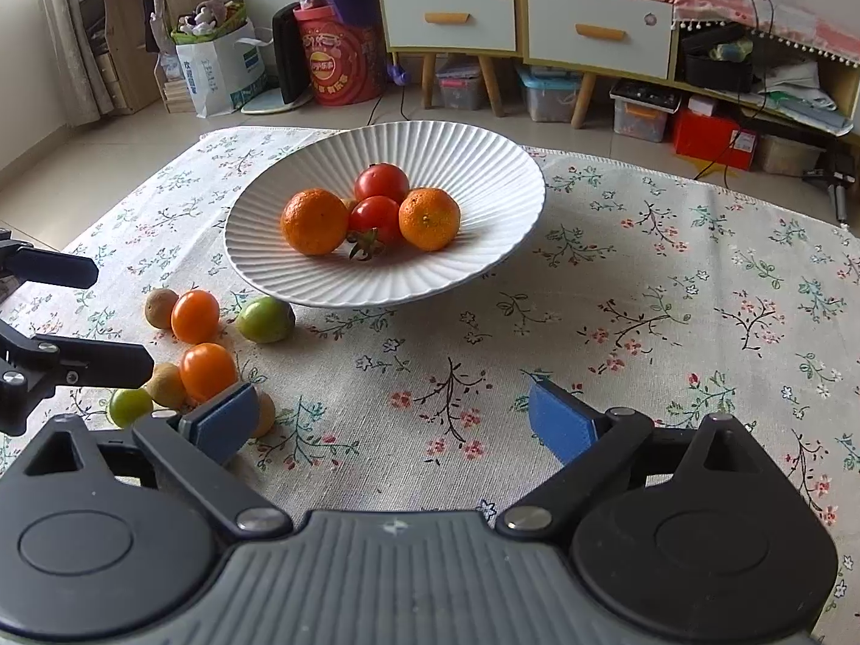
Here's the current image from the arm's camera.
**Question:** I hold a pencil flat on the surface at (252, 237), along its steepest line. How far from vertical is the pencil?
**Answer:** About 62°

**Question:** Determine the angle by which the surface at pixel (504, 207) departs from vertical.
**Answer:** About 61°

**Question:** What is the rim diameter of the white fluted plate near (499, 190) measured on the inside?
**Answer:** About 19.2 centimeters

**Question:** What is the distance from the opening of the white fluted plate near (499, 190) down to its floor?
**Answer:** About 3.1 centimeters

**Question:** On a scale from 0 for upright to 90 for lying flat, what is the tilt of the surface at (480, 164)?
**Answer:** About 62°

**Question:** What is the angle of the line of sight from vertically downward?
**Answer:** About 41°

